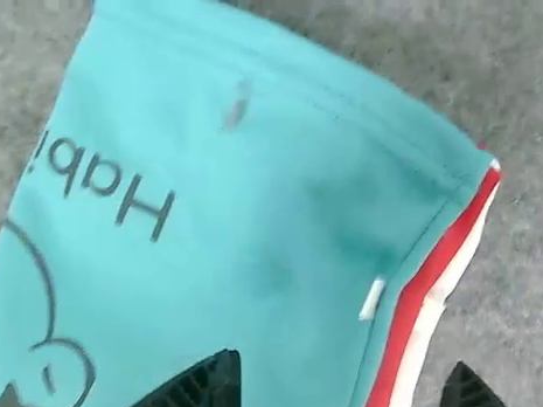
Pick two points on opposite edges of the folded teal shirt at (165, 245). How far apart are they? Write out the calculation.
True size ≈ 17.3 cm
Edges: (20, 177), (422, 365)
Apparent size = √((422 − 20)² + (365 − 177)²) = 444 px
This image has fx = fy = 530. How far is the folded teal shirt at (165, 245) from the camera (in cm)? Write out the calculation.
Distance from the camera = focal length × true size / apparent size = 530 × 17.3 / 444 = 20.7 cm
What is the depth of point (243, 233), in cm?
19.0
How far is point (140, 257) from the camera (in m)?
0.19
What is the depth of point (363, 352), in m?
0.19
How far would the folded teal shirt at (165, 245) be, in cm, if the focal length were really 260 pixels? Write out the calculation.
Distance from the camera = focal length × true size / apparent size = 260 × 17.3 / 444 = 10.1 cm
